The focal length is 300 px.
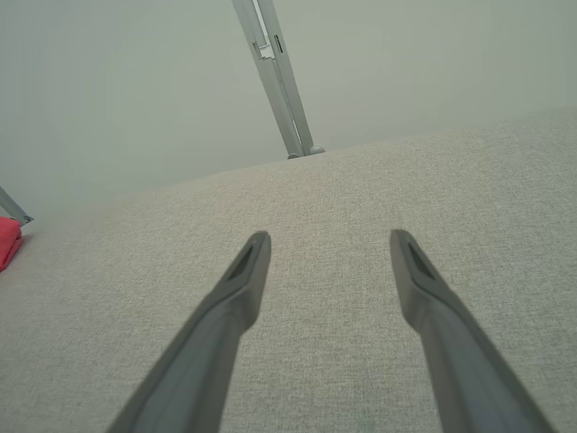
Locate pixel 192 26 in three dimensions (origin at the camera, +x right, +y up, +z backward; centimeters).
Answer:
(-20.2, 40.1, -65.2)

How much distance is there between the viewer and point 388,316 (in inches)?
7.71

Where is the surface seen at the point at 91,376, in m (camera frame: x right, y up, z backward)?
(-0.150, -0.123, -0.242)

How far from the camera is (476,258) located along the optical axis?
0.680 ft

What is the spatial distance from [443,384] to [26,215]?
4.666 ft

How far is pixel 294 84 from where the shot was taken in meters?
0.700

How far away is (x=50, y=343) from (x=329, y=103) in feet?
2.138

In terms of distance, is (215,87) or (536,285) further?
(215,87)

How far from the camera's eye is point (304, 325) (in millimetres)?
211

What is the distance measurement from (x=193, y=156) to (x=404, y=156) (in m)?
0.646

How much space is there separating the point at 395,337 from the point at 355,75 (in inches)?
24.42

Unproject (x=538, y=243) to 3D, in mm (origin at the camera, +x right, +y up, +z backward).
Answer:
(181, -20, -200)

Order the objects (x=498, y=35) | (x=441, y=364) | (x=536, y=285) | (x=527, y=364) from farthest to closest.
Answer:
(x=498, y=35) → (x=536, y=285) → (x=527, y=364) → (x=441, y=364)

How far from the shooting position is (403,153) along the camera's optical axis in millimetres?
367

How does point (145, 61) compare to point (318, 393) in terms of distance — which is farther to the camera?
point (145, 61)

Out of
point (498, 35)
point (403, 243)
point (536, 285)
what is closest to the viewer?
point (403, 243)

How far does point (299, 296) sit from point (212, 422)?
6.70 inches

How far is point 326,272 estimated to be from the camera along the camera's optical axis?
241 mm

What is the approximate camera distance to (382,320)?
195mm

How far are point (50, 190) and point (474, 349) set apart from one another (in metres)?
1.268

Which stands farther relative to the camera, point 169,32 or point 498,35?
point 169,32

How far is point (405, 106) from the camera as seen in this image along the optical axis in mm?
678

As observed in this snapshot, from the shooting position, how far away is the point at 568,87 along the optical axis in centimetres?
57.8
